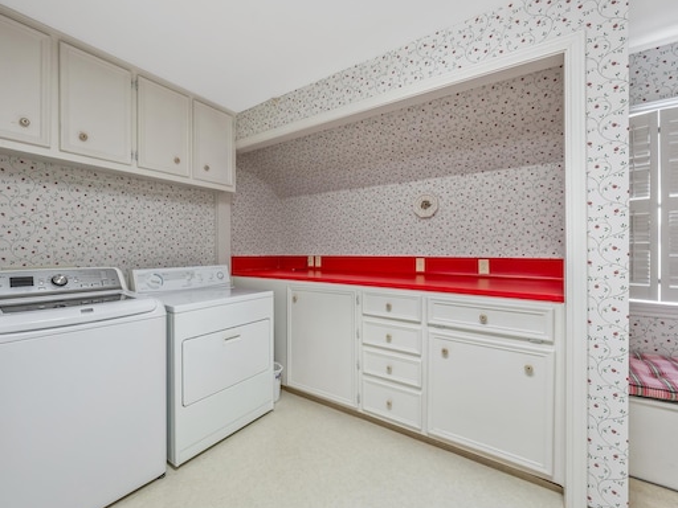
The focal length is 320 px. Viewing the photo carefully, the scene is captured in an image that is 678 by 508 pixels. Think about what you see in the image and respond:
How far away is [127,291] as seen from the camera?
1.96 metres

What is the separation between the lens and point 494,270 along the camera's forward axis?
2.44 m

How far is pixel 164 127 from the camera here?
2.21 metres

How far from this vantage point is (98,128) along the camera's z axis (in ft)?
6.08

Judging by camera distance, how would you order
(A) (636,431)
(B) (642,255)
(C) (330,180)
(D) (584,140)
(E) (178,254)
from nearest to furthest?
(D) (584,140) → (A) (636,431) → (B) (642,255) → (E) (178,254) → (C) (330,180)

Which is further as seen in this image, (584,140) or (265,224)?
(265,224)

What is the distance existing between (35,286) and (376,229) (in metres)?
2.46

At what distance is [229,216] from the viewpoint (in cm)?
300

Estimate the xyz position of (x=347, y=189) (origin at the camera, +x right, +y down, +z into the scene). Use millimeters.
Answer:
(80, -647, 3201)

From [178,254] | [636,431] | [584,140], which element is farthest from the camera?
[178,254]

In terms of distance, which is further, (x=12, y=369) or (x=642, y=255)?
(x=642, y=255)

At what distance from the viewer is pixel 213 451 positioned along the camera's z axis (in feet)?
6.15

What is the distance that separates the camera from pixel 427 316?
193 cm

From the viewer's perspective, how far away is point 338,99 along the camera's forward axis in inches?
87.1

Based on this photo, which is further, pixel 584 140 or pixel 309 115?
pixel 309 115

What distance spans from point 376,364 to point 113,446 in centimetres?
148

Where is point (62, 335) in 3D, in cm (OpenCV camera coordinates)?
(-115, 34, 129)

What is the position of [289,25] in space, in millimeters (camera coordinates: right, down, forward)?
(-270, -1227, 1700)

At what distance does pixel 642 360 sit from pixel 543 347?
0.94 metres

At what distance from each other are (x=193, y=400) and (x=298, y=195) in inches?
91.1

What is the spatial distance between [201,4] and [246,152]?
1.65 m

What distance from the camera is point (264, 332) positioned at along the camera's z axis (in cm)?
225

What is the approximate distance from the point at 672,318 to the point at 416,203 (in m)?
1.78
